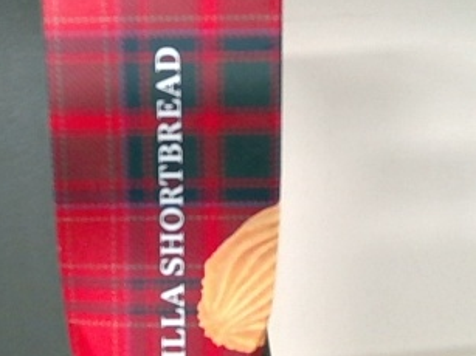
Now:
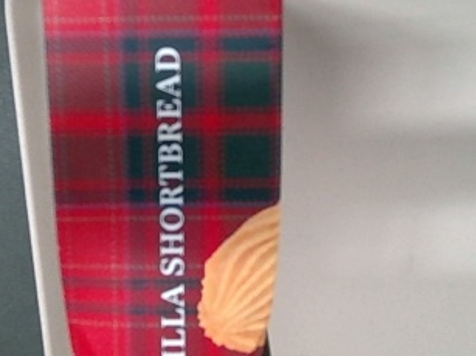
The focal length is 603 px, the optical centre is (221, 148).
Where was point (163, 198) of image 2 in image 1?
moved
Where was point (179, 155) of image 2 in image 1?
moved
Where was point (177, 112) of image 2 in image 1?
moved
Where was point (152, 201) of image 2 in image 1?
moved
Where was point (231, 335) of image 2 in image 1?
moved
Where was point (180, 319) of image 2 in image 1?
moved
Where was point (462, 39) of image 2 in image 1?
[358, 28]
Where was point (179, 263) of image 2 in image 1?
moved
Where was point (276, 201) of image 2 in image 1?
moved
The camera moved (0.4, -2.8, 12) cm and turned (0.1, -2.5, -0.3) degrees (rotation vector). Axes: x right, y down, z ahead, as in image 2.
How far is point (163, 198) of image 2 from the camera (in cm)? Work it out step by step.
Same point in image 1: it moved, so can't triangulate
Depth by eye ≈ 10.8 cm
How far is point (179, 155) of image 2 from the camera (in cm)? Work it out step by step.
Same point in image 1: it moved, so can't triangulate
Depth by eye ≈ 10.6 cm
